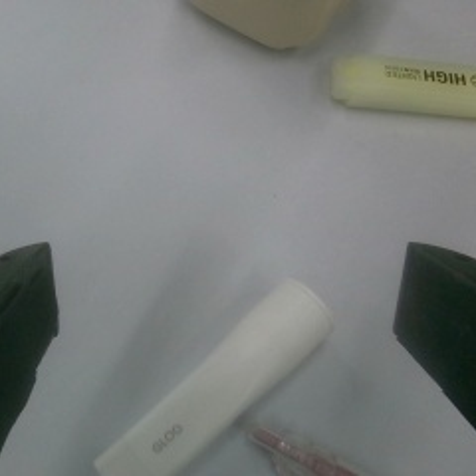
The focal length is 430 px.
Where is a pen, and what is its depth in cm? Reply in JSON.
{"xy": [298, 451], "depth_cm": 14.9}
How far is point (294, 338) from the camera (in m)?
0.158
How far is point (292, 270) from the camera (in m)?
0.173
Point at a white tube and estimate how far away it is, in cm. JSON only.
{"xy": [229, 381], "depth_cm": 15.4}
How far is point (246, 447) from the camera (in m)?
0.149
